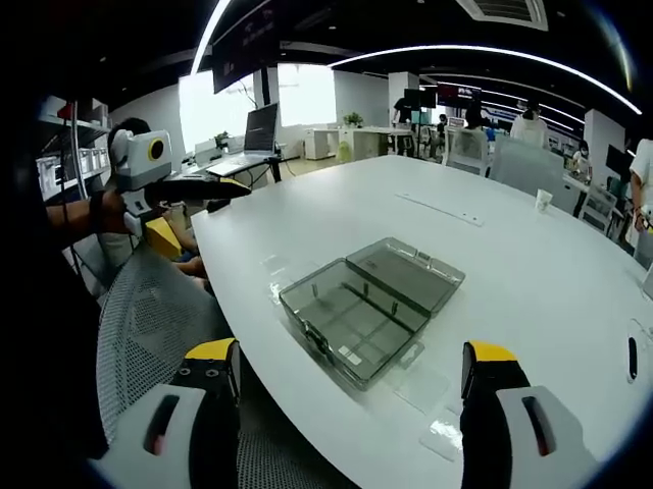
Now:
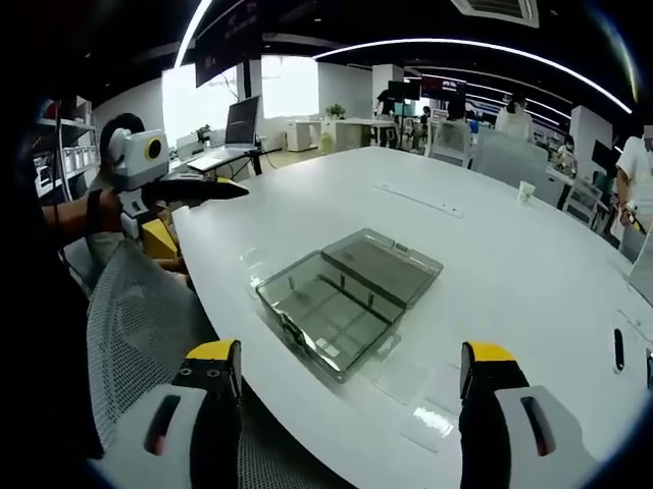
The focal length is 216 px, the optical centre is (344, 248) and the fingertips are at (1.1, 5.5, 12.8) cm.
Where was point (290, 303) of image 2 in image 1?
[312, 310]
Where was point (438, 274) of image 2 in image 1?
[460, 284]
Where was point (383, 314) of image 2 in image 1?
[406, 323]
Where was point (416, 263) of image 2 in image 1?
[439, 272]
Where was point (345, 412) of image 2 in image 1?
[366, 419]
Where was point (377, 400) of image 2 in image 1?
[398, 409]
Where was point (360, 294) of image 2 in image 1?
[384, 303]
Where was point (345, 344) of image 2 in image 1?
[367, 353]
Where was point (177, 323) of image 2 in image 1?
[193, 326]
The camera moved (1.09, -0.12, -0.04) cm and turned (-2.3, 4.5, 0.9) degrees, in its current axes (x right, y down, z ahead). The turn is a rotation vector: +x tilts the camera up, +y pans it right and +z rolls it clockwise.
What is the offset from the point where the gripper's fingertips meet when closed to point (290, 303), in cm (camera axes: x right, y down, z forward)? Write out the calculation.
In image 1: (312, 310)
Lens distortion: small
Corrected for the turn = (312, 310) rotated by (2.3, -4.5, -0.9) degrees = (296, 302)
Shift in x = 296 - 290 = 6 px, too small to triangulate
Depth ≈ 30.3 cm
Right of the camera ≈ -7.9 cm
Down from the camera ≈ 8.0 cm
From the fingertips = (right, down, depth) - fingertips = (-7.9, 8.0, 30.3) - (1.1, 5.5, 12.8) = (-9.0, 2.5, 17.5) cm
Between the fingers? no
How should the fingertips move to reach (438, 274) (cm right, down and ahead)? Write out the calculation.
In image 1: (460, 284)
Lens distortion: too large to triangulate
Depth ≈ 31.4 cm
Right of the camera ≈ 14.7 cm
Down from the camera ≈ 4.1 cm
From the fingertips = (right, down, depth) - fingertips = (14.7, 4.1, 31.4) - (1.1, 5.5, 12.8) = (13.6, -1.4, 18.6) cm
Between the fingers? no
